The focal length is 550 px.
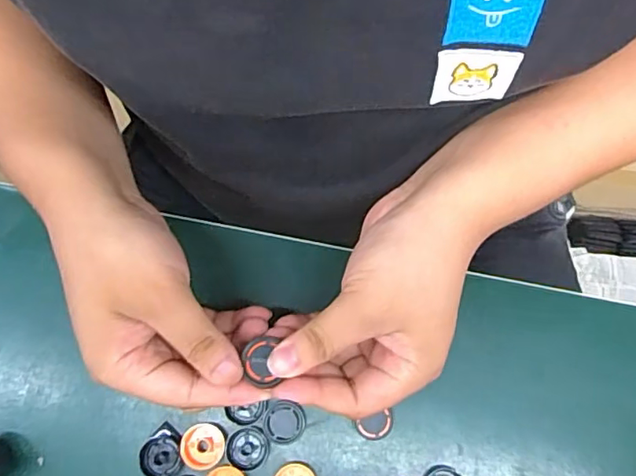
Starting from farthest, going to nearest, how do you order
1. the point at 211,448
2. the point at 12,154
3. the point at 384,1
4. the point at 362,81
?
the point at 211,448 → the point at 12,154 → the point at 362,81 → the point at 384,1

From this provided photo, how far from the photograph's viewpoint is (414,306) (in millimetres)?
257

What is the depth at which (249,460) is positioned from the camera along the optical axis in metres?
0.328

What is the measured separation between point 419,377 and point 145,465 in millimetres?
178

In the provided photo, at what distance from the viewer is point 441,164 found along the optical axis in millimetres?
290

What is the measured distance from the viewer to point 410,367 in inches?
10.53

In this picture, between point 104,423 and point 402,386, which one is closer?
point 402,386

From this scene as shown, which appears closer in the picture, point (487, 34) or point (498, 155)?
point (487, 34)

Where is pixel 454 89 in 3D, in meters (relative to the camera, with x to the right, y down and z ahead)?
(0.065, -0.070, 0.260)

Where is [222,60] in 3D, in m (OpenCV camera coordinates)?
(-0.043, -0.080, 0.254)

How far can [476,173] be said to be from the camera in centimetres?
27.2

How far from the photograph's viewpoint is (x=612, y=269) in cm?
92.0

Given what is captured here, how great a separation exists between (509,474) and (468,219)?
0.169 m

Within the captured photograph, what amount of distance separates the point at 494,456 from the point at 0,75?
1.161 ft

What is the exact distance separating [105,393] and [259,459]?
105 millimetres

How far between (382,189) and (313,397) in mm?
136

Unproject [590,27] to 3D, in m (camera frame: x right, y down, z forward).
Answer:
(0.114, -0.088, 0.228)

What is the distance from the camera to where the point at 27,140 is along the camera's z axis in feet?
0.939

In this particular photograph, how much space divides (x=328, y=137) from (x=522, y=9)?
13.2 centimetres

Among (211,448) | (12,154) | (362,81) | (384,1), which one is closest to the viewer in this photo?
(384,1)

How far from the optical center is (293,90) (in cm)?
26.8

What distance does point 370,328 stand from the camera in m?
0.261
